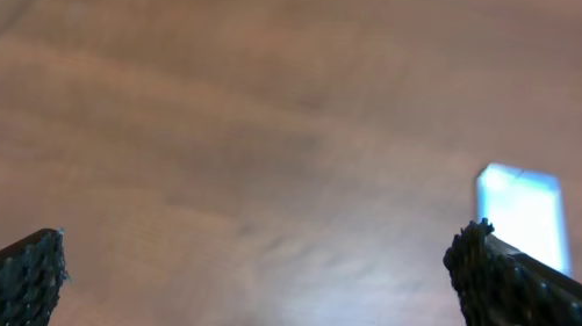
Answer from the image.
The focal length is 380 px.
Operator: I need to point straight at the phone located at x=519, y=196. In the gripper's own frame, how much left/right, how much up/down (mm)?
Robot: right 297 millimetres, down 183 millimetres
